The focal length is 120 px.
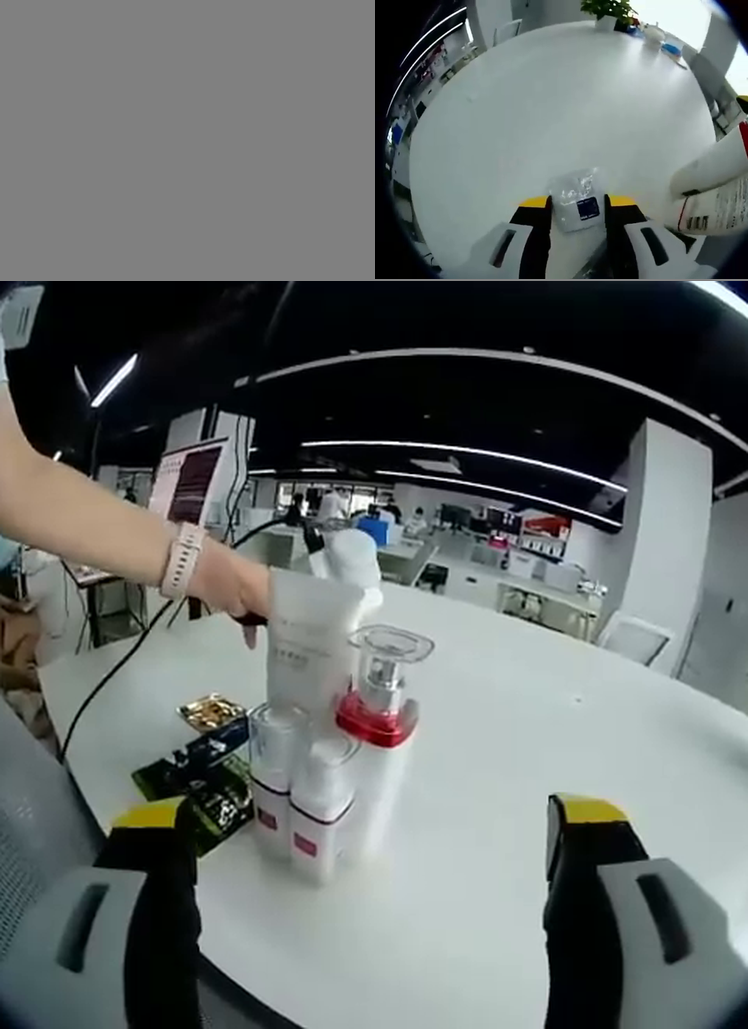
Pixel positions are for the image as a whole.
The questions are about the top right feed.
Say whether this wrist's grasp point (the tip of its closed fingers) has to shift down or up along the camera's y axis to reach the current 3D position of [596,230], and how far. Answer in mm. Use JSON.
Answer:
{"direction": "down", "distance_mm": 39}

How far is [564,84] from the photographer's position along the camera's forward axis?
0.685ft

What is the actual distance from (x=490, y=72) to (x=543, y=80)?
22.9cm

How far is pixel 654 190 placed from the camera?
0.393 feet

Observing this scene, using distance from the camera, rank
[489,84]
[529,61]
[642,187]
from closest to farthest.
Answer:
[642,187]
[489,84]
[529,61]

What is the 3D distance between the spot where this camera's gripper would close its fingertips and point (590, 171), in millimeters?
30

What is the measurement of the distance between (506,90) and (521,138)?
13.4cm

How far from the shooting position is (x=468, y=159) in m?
0.142

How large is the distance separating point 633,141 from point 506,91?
0.809 feet

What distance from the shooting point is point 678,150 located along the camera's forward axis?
14.3 centimetres

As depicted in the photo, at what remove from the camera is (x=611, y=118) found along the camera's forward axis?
0.169 meters

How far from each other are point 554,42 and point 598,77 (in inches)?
13.09

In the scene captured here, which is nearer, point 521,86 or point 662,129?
point 662,129

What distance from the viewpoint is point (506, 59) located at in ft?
1.023

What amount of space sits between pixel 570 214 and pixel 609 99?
17.4cm

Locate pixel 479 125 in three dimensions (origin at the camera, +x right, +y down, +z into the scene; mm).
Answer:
(-168, -31, 172)

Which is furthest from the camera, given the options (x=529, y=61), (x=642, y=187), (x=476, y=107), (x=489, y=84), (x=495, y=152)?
(x=529, y=61)

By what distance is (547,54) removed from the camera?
0.289 metres

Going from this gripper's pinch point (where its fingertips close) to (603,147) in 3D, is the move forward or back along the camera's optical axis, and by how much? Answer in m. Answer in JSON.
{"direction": "forward", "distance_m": 0.024}

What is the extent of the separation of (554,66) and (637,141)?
237mm

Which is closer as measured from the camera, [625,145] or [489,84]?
[625,145]

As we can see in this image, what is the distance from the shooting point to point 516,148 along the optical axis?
150mm

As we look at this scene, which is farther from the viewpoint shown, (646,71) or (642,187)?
(646,71)

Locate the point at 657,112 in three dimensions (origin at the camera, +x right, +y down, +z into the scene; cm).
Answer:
(14.8, -5.5, 17.8)

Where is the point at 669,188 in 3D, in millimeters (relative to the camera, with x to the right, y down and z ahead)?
(127, 60, 118)

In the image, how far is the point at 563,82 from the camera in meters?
0.213

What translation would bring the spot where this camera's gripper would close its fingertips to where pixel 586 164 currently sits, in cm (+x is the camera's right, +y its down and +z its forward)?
(1.8, -2.6, 1.5)
